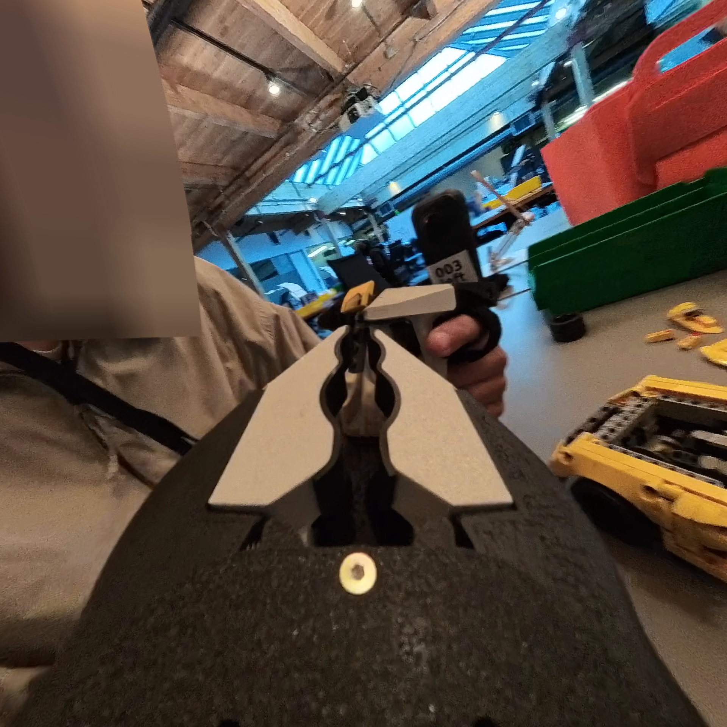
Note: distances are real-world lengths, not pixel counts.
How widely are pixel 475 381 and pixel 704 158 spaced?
67.8 cm

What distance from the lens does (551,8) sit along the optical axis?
4.640m

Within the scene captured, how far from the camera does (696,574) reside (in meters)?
0.170

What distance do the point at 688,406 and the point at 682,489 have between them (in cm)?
7.9

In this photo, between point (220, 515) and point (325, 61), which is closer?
point (220, 515)

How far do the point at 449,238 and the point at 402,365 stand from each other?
7.54 inches

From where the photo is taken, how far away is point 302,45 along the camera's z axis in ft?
10.608

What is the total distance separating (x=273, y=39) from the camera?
3350mm

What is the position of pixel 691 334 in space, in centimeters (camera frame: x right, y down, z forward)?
(36.3, -3.2, 33.8)

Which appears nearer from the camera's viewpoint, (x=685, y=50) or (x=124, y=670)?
(x=124, y=670)

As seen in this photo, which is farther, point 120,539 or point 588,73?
point 588,73

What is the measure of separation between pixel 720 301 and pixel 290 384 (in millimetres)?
525

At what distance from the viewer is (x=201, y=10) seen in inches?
105.52

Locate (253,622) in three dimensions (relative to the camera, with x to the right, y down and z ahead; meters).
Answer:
(-0.016, 0.038, 0.044)

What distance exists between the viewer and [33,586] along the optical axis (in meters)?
0.188

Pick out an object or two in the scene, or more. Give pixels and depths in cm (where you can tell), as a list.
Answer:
- yellow brick-built vehicle (649, 452)
- green bin (629, 255): 43.8 cm
- black tyre (566, 326): 43.2 cm
- red foam block (649, 138): 52.1 cm

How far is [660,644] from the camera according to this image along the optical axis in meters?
0.154

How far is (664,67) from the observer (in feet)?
4.641
